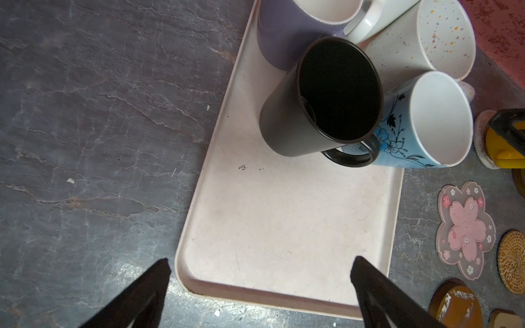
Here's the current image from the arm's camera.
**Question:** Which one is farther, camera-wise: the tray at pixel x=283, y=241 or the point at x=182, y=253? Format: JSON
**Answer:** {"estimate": "tray at pixel x=283, y=241"}

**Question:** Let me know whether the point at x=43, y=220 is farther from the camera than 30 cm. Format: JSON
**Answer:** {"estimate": false}

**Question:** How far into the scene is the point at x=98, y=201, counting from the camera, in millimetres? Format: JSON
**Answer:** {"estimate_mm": 176}

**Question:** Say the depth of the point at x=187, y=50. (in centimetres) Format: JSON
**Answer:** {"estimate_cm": 21.0}

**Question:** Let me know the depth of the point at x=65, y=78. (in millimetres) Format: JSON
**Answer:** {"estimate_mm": 176}

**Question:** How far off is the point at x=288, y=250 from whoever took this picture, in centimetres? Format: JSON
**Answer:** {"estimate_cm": 22.4}

